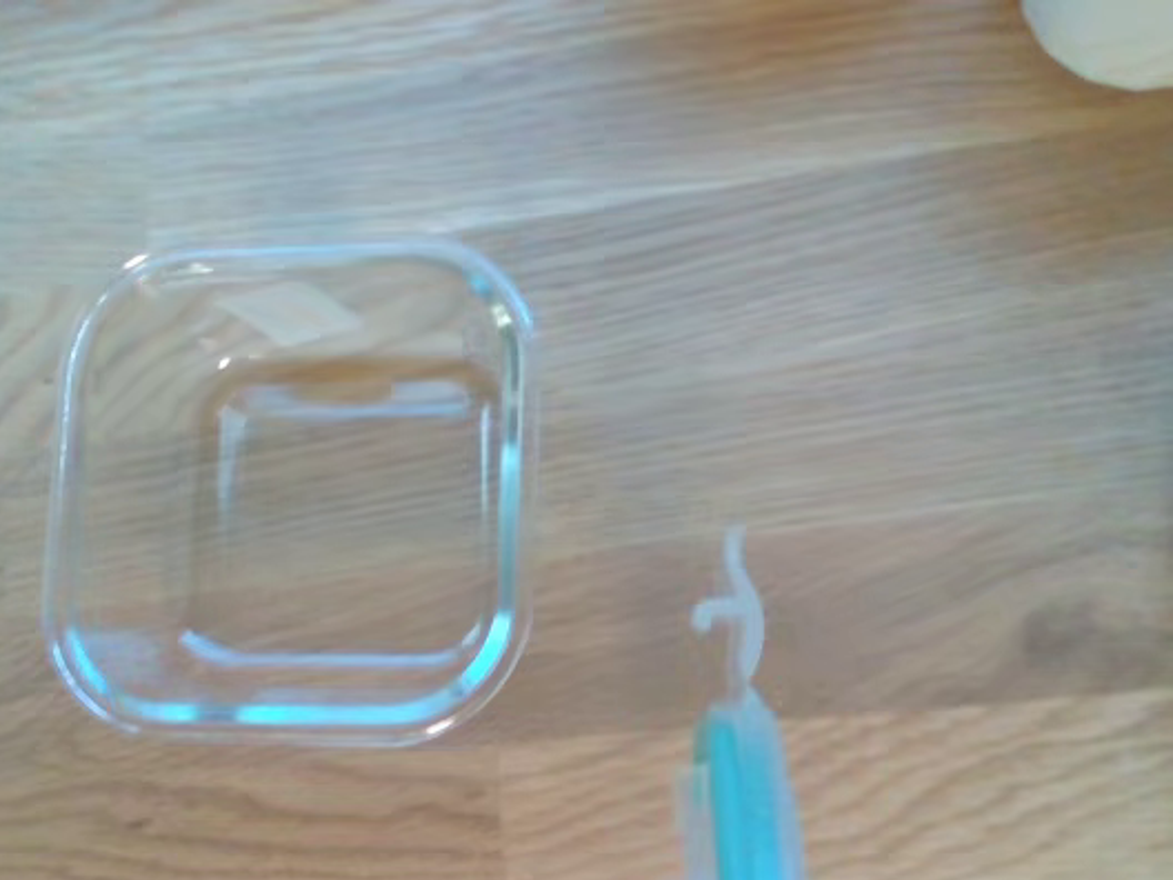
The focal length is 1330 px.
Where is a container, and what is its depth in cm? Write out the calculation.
Pixel: (296, 487)
Endpoints: (55, 481), (523, 495)
Size in the image = sqrt((523 - 55)**2 + (495 - 481)**2) = 468 px
Real size ~ 14.8 cm
Distance from the camera = focal length * real size / size in the image = 1330 * 14.8 / 468 = 42.1 cm
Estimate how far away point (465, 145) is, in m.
0.409
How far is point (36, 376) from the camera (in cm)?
42.4
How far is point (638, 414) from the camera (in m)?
0.386
